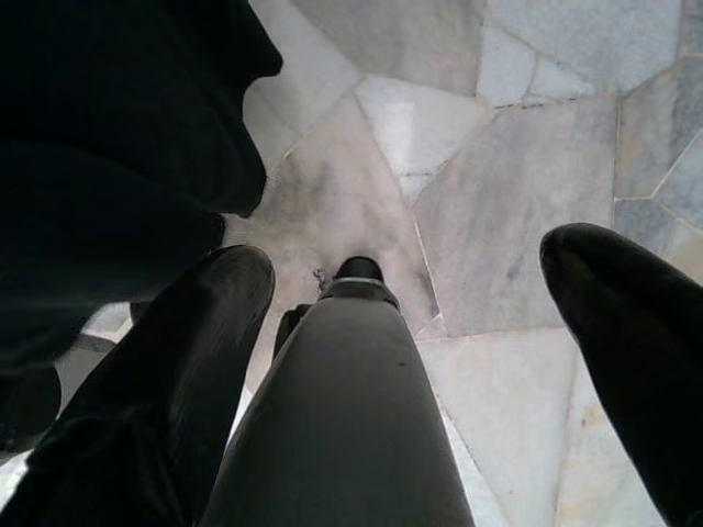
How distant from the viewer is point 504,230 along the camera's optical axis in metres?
0.610

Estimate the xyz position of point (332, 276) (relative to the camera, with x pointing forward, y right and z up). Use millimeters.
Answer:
(612, -29, -25)

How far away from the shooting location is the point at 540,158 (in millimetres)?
604

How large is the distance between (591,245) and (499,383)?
58.8 centimetres

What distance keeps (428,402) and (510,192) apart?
1.680ft

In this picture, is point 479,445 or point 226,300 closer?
point 226,300

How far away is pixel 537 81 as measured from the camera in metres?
0.598

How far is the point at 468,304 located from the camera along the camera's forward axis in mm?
616

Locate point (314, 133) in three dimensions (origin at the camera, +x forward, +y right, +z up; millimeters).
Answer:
(602, -52, 169)

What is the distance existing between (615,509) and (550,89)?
23.86 inches

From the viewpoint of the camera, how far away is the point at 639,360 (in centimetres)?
7.1

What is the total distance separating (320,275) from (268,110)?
234 millimetres

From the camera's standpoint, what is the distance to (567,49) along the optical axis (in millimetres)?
596

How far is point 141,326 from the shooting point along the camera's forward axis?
6.7 centimetres

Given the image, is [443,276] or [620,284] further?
[443,276]

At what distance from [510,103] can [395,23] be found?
18.8 centimetres

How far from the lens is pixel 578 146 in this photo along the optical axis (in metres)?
0.603

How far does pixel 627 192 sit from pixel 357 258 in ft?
1.259

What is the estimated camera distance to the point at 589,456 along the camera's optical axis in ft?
2.071

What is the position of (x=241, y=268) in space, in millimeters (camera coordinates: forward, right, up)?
(90, -23, -2)

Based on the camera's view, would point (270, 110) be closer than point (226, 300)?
No
